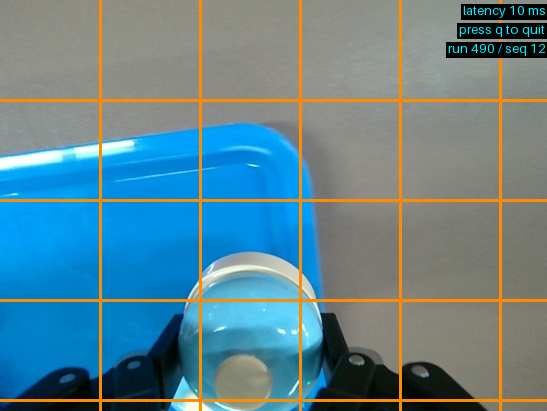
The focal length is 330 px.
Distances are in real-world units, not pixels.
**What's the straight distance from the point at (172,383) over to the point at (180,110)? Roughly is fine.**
6 inches.

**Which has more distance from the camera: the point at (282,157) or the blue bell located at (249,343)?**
The point at (282,157).

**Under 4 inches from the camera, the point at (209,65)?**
No.

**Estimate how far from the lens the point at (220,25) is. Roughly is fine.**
8 inches.

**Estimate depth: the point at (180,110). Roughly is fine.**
8 inches.

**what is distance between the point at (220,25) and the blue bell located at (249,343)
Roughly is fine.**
7 inches.

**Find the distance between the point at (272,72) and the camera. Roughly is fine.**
8 inches.

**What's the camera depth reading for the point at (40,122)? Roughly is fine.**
8 inches.

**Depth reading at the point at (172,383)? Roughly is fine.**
5 inches.

